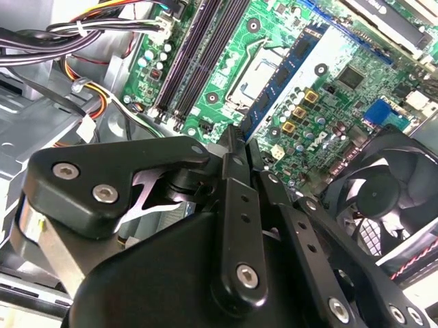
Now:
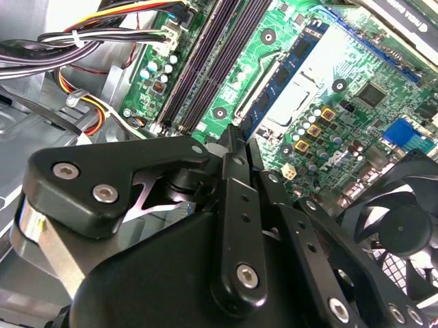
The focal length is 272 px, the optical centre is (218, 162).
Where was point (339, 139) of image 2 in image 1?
[322, 120]
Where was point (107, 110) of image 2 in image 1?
[109, 96]
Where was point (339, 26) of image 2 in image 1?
[317, 13]
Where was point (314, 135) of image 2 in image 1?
[299, 117]
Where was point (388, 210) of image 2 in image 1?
[365, 180]
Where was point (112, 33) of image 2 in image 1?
[112, 22]
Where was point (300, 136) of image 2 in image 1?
[287, 118]
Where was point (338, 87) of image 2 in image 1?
[319, 70]
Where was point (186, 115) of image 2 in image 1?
[181, 100]
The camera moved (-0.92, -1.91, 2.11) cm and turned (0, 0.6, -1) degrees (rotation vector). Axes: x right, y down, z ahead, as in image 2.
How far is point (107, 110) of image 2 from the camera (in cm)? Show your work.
Same point in image 1: (109, 96)
Lens distortion: small
Corrected for the turn = (109, 96) rotated by (0, -0.6, 1) degrees = (107, 94)
Disparity in y = 94 - 110 = -16 px
Pixels from centre = 94 - 162 = -68 px
Depth = (focal length · move down - pixels from centre · move ahead) / disparity = (272 · (-1.91) - (-68) · 2.11) / (-16) = (-519.52 - (-143.48)) / (-16) = -376.04 / (-16) = 23.5 cm
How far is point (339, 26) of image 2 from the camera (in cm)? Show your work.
Same point in image 1: (317, 13)
Lens distortion: small
Corrected for the turn = (317, 13) rotated by (0, -0.6, 1) degrees = (316, 15)
Disparity in x = 316 - 339 = -23 px
Pixels from centre = 316 - 218 = 98 px
Depth = (focal length · move right - pixels from centre · move ahead) / disparity = (272 · (-0.92) - 98 · 2.11) / (-23) = (-250.24 - 206.78) / (-23) = -457.02 / (-23) = 19.9 cm
